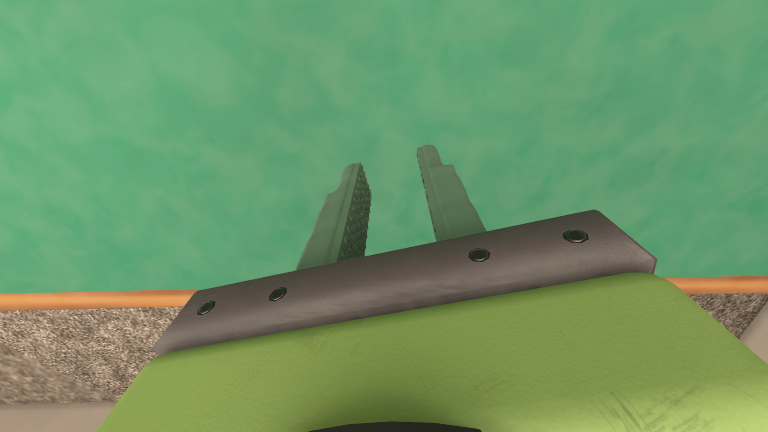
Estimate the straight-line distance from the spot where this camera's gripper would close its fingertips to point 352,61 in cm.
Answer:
16.4

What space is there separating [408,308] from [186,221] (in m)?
0.39

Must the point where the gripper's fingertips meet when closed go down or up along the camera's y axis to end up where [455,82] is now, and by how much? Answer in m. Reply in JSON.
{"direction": "up", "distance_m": 0.107}

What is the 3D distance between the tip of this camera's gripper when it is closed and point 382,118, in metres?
0.15

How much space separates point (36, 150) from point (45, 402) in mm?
2571

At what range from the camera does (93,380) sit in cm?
172.7

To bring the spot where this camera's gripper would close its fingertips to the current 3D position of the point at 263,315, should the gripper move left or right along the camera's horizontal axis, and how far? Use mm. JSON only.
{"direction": "left", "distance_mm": 34}

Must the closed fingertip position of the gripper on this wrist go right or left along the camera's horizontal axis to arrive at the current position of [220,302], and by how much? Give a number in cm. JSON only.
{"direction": "left", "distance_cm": 4.9}

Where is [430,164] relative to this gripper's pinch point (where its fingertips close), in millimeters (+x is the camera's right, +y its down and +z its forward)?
(17, 1, -37)

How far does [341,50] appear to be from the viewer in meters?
0.28

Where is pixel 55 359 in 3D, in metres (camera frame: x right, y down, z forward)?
(-1.817, 0.794, 1.641)

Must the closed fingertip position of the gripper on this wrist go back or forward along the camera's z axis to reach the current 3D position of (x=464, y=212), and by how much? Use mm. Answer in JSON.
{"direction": "back", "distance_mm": 81}

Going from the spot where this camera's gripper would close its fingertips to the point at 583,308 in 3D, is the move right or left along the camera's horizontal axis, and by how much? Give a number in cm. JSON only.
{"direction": "right", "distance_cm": 2.8}

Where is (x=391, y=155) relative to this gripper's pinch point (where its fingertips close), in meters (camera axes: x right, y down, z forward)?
(0.003, -0.041, 0.146)

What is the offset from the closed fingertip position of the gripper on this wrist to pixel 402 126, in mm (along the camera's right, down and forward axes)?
(14, -68, 132)

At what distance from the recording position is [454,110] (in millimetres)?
308

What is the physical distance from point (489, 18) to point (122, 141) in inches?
15.56

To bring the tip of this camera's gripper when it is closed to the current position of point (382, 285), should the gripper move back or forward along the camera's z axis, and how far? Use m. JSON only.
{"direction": "back", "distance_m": 0.116}

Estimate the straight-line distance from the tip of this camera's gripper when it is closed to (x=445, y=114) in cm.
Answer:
16.1

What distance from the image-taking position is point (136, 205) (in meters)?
0.36
